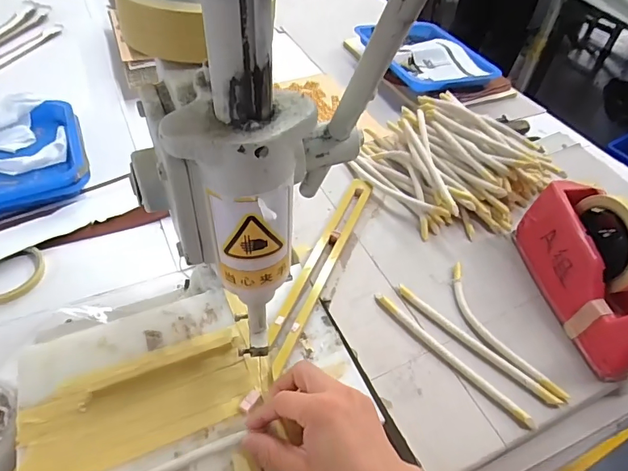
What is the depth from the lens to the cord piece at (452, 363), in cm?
44.9
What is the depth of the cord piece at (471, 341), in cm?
45.9
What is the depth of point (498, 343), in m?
0.464
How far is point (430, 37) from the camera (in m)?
0.941
